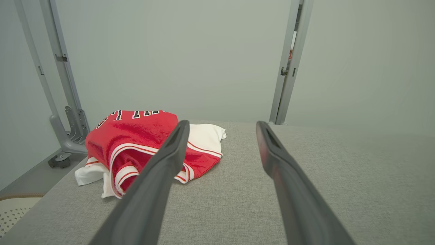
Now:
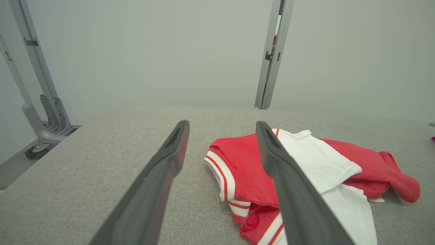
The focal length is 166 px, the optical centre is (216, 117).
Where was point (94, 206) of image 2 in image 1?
hidden
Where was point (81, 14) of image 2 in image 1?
[108, 33]
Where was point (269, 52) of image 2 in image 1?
[284, 68]
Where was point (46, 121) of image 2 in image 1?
[69, 131]
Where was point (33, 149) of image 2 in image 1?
[56, 158]
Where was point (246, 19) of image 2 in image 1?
[262, 38]
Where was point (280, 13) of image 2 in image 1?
[295, 29]
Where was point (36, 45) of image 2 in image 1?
[65, 60]
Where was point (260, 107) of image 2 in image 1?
[275, 121]
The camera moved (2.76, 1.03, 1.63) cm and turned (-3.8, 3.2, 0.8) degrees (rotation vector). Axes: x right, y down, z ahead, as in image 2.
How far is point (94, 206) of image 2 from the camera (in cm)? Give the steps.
In image 1: hidden, so can't triangulate
Depth: about 20.7 cm
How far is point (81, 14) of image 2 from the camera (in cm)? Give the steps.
In image 1: (108, 33)
Lens distortion: too large to triangulate
Depth: about 62.2 cm
